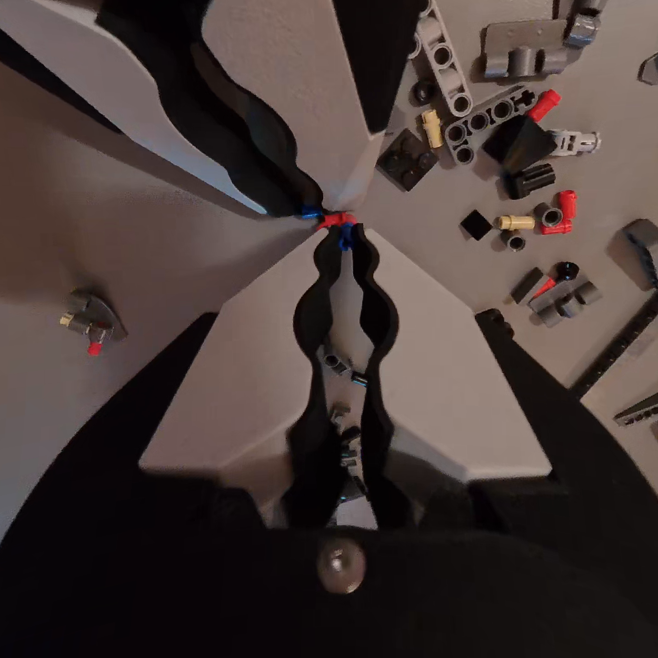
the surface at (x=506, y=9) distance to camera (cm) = 11.7
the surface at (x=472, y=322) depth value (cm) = 9.1
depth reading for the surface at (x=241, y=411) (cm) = 7.5
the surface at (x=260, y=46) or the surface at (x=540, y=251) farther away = surface at (x=540, y=251)
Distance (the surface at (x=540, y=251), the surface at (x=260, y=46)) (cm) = 13.6
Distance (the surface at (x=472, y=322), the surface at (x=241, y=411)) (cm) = 5.1
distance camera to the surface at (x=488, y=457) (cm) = 6.8
